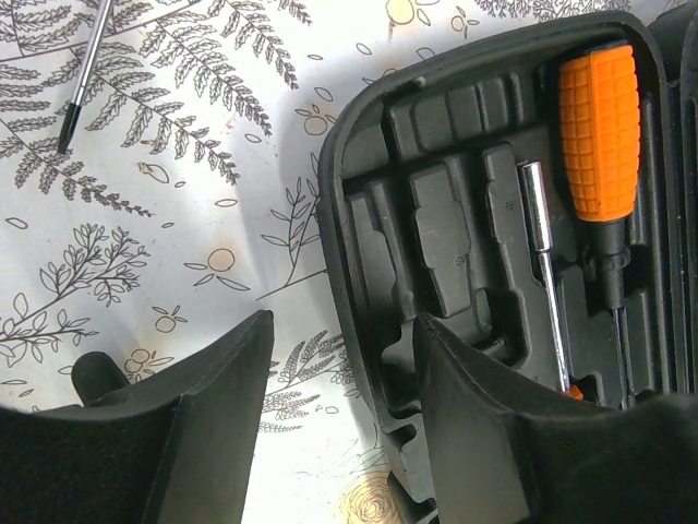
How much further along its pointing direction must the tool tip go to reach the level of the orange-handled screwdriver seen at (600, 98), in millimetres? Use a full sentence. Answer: For the fingertips to be even with the orange-handled screwdriver seen at (600, 98), the arm must advance 59 millimetres.
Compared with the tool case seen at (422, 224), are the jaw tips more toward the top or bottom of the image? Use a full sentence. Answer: The jaw tips are closer to the bottom edge than the tool case seen at (422, 224).
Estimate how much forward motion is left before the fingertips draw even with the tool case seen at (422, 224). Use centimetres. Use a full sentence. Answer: The fingertips would draw even with the tool case seen at (422, 224) after a forward move of 1.7 centimetres.
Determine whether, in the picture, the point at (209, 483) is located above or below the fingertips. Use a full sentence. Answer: The point at (209, 483) appears below the fingertips in the picture.
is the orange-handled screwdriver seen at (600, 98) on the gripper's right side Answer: yes
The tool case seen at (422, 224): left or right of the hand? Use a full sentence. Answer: Aligning the TCP with the tool case seen at (422, 224) requires a shift to the right.
